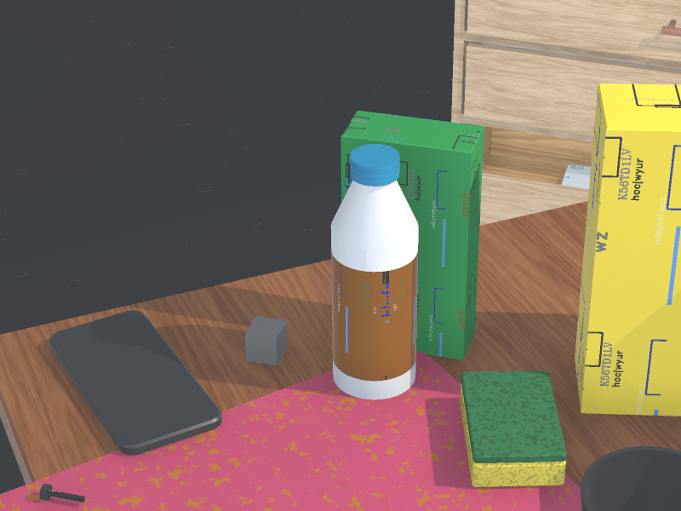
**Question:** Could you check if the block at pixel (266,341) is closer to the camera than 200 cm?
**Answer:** yes

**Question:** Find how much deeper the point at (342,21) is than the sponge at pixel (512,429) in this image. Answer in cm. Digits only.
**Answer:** 231.0

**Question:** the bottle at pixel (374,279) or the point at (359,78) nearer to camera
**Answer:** bottle at pixel (374,279)

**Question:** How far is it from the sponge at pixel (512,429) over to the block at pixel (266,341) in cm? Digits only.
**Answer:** 18.6

